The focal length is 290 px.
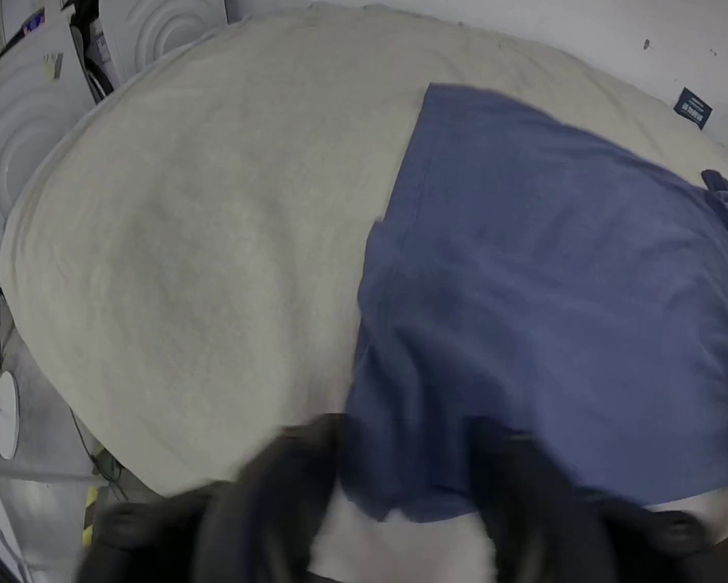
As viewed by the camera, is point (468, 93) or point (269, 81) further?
point (269, 81)

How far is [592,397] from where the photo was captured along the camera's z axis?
0.14m

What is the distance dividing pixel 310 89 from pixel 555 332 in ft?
1.07

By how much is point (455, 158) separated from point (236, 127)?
0.669 ft

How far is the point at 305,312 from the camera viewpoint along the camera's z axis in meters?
0.15

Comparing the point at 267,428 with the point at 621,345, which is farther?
the point at 621,345

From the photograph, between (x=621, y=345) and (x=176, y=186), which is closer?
(x=621, y=345)

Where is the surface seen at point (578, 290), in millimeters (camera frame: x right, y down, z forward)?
(151, -1, 168)

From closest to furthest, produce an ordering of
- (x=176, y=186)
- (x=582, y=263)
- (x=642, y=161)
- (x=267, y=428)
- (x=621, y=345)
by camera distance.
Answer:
1. (x=267, y=428)
2. (x=621, y=345)
3. (x=582, y=263)
4. (x=176, y=186)
5. (x=642, y=161)

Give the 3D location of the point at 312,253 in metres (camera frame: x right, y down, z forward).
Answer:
(-0.029, -0.021, 0.162)

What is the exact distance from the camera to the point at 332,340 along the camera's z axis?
0.14 m

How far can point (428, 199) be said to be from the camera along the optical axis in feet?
0.63

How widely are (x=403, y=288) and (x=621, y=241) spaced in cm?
20.2

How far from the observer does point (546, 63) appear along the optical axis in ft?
1.30

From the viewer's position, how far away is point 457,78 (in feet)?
0.93

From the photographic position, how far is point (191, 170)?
0.21 m

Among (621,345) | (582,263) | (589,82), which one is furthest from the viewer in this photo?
(589,82)

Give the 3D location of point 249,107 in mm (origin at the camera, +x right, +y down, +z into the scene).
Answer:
(-127, -190, 255)

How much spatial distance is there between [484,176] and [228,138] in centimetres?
22.4

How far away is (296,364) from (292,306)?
3.0cm

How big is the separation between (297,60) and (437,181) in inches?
12.53

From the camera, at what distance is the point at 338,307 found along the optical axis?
0.481 ft

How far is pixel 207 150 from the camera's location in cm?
21.9
